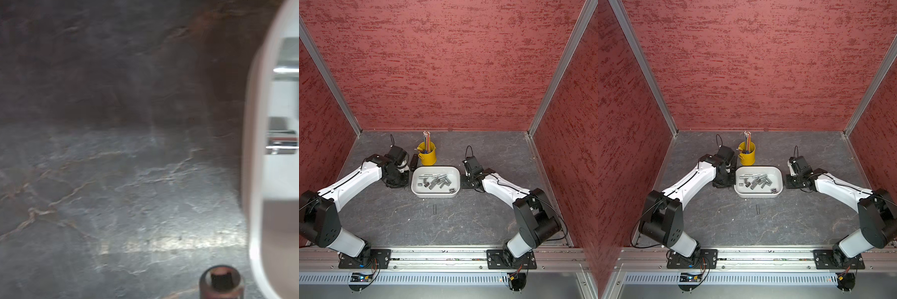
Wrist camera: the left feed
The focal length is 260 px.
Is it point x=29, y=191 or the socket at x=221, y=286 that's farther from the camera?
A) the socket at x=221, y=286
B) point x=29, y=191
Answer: B
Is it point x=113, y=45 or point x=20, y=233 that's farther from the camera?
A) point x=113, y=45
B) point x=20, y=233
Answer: B
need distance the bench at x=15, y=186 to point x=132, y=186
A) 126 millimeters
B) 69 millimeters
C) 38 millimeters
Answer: B
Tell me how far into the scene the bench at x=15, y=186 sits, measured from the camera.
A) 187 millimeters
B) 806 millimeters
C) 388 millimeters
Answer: A
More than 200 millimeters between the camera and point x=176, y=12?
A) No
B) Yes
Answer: A
